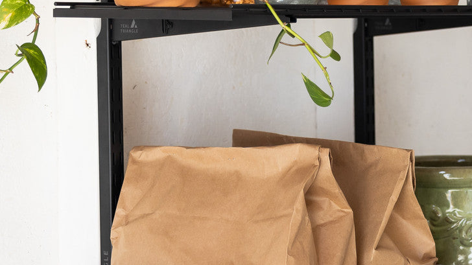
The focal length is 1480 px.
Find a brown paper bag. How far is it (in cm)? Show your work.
Pixel: (233, 229)
Opposite edges: (113, 223), (352, 232)
Span in the image = √((352 - 113)² + (232 - 223)²) = 239 px
Real span ≈ 34.2 cm
Distance from the camera = focal length · real span / span in the image = 1480 · 34.2 / 239 = 211.8 cm
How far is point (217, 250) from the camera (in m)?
2.092
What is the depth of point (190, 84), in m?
2.465
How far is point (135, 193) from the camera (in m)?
2.171
